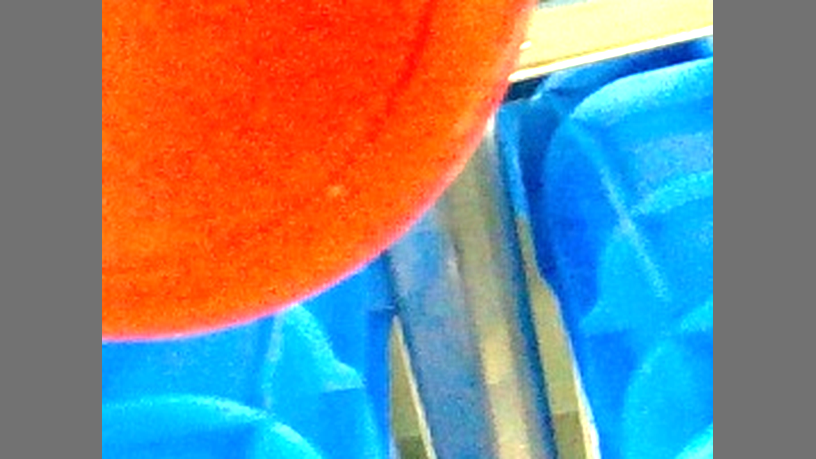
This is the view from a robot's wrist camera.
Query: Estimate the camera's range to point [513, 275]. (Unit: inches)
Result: 10.6
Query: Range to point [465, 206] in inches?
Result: 10.2
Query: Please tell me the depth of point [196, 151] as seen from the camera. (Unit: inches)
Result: 2.8
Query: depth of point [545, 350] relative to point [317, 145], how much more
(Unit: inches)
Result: 8.4
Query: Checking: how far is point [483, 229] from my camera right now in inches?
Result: 10.3
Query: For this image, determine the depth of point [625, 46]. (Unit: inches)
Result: 9.5
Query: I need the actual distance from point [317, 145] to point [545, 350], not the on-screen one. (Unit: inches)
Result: 8.8
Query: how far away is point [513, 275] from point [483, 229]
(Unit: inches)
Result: 0.7
